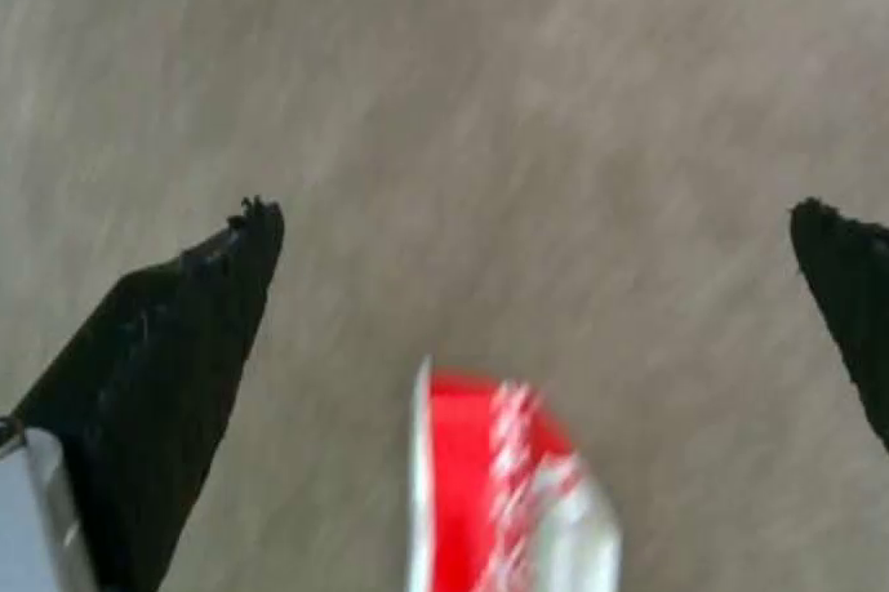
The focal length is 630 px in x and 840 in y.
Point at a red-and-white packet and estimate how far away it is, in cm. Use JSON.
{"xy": [516, 539], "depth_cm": 28.5}
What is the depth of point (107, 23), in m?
0.364
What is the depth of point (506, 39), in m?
0.391
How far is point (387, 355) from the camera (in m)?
0.324
